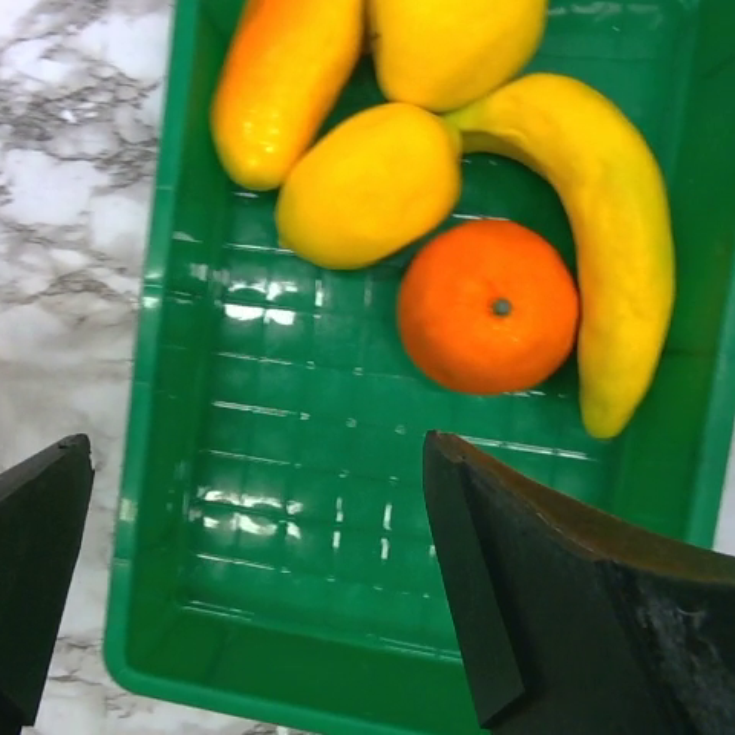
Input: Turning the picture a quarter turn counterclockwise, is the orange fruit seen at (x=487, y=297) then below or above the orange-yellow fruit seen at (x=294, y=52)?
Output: above
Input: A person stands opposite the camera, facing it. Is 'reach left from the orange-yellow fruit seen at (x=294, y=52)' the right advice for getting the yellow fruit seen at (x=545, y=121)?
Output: yes
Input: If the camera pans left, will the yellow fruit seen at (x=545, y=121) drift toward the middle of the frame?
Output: no
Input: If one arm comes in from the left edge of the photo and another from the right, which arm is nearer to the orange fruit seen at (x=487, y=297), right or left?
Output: right
